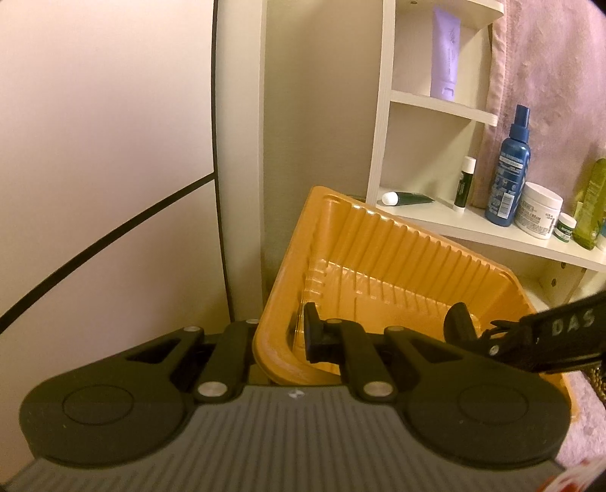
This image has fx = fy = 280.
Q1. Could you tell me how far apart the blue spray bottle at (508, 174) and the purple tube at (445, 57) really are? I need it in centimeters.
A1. 15.2 centimeters

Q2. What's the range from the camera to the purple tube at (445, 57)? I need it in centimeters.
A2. 22.0 centimeters

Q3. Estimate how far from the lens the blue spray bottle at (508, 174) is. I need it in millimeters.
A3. 257 millimeters

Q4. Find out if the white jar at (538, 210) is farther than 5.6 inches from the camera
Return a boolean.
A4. true

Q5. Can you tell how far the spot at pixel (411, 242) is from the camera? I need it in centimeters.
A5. 26.6 centimeters

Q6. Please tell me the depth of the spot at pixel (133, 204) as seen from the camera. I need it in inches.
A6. 9.6 inches

